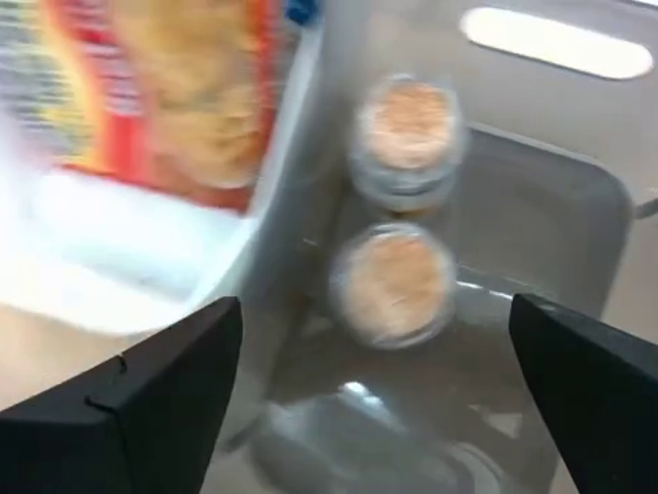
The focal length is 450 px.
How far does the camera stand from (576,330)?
3.21 inches

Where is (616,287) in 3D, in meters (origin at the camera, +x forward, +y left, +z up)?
(0.179, -0.119, -0.017)

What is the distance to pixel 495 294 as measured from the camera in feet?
0.612

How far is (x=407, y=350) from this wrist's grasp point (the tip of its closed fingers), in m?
0.087

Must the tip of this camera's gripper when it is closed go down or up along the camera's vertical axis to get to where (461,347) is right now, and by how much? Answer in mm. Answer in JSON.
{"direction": "down", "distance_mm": 24}

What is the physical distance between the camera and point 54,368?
0.214 meters

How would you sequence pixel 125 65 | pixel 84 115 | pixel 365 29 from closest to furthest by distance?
pixel 125 65
pixel 84 115
pixel 365 29

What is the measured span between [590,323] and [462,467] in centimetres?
11.9

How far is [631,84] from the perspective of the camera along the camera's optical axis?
190 mm

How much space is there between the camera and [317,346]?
0.196 m

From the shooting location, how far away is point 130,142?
6.54 inches

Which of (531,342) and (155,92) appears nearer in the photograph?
(531,342)

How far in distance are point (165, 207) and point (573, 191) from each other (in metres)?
0.182

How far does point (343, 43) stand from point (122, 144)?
11.3 cm

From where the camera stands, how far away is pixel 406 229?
0.454 ft

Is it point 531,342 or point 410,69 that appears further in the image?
point 410,69

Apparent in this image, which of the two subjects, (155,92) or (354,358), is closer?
(155,92)

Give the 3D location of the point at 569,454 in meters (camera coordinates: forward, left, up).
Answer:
(0.084, -0.047, -0.040)

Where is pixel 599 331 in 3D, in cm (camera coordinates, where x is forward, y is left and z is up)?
(8.1, -5.0, -1.6)

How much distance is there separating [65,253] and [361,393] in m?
0.157

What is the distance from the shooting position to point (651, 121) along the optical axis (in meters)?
0.186

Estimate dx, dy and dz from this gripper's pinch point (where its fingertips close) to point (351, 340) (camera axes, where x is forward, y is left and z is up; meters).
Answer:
(0.085, 0.004, -0.023)

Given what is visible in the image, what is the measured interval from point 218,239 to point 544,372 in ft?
0.482

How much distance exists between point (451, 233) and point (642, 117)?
9.7 cm

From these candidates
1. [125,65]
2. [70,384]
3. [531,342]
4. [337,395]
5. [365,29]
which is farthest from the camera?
[365,29]

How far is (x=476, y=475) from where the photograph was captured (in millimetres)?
176

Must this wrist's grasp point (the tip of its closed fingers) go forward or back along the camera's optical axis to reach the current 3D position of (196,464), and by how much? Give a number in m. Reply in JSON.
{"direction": "back", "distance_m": 0.026}
